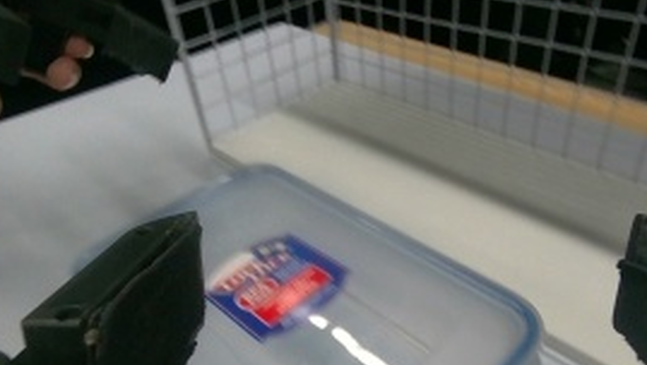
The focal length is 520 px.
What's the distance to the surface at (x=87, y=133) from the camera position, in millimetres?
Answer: ~512mm
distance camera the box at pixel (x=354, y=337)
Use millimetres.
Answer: ~194mm
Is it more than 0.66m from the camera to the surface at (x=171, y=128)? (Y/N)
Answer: N
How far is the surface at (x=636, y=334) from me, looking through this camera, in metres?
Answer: ~0.084m
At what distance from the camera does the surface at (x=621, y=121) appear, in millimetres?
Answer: ~419mm
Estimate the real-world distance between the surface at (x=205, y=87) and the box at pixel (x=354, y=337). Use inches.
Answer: ~17.0in
